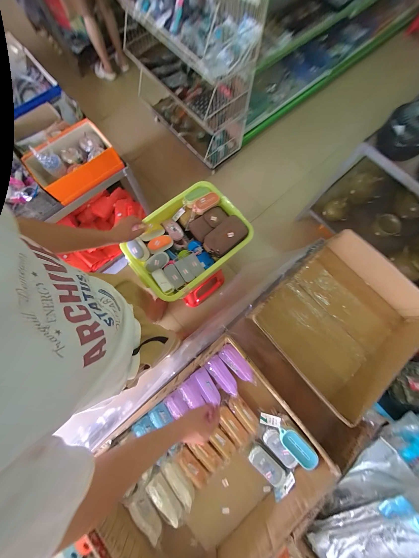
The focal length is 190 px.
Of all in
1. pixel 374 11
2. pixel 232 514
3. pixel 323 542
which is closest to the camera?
pixel 323 542

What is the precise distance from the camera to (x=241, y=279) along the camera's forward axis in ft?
4.524

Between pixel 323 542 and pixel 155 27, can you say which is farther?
pixel 155 27

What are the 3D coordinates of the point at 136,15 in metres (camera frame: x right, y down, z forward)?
(-0.507, -1.837, 1.287)

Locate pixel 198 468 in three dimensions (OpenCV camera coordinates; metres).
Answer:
(-0.035, 0.618, 0.602)

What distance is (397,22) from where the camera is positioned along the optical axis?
1.444 m

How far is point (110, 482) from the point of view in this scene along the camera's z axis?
1.166ft

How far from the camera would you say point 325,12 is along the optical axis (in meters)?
1.244

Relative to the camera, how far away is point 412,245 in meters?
1.236

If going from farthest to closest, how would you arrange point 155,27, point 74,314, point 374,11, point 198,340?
1. point 374,11
2. point 155,27
3. point 198,340
4. point 74,314

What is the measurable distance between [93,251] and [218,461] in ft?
4.346

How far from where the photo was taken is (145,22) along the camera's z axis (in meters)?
1.209

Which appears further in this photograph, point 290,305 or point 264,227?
point 264,227

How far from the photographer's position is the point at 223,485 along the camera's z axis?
24.69 inches

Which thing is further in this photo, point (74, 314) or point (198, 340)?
point (198, 340)

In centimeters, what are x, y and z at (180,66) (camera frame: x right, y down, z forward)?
(-23.4, -168.7, 147.1)

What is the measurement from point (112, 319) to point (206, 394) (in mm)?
424

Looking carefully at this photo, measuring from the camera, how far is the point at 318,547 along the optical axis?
498mm

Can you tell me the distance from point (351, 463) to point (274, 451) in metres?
0.215

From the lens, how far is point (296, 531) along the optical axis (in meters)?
0.499

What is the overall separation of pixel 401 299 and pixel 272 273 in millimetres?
601

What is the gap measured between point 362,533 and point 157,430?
0.560 meters

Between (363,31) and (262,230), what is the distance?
1.636m
